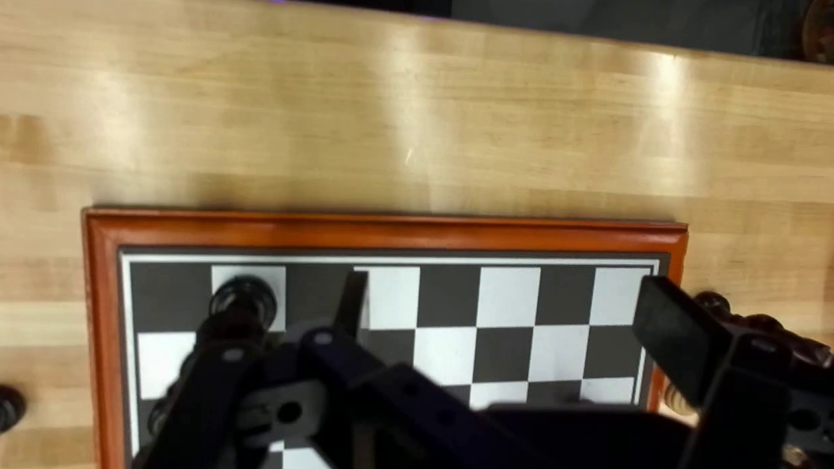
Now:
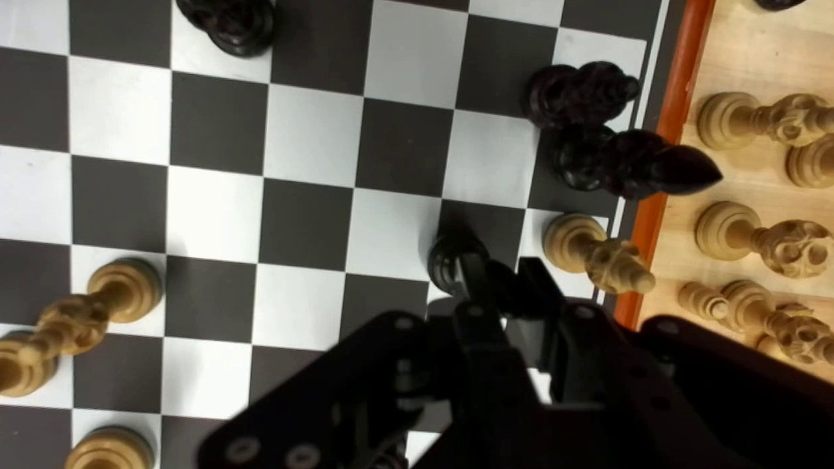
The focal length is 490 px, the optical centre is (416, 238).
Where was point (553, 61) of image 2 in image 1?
[582, 398]
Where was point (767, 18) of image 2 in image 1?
hidden
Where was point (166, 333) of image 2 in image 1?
out of view
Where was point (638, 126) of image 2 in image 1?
hidden
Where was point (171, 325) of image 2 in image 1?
out of view
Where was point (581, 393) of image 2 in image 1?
on the gripper
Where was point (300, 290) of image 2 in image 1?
out of view
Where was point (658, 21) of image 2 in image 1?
[642, 364]
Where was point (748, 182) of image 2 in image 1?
hidden
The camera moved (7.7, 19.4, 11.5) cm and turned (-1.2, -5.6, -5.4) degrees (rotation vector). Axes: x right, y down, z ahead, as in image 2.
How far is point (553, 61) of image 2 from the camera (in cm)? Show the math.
Match in image 1: (582, 398)
Lens distortion: small
With the camera's turn undone = (582, 398) rotated by (1.2, 5.6, 5.4) degrees = (620, 410)
Parallax in y = 410 - 61 = 349 px
Pixels from centre = 410 - 238 = 172 px
Depth = (focal length * move down - pixels from centre * move ahead) / parallax = (490 * 19.4 - 172 * 11.5) / 349 = (9506 - 1978) / 349 = 7528 / 349 = 21.6 cm
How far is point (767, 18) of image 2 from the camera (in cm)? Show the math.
Match in image 1: hidden, so can't triangulate
Estimated depth ~ 23.6 cm
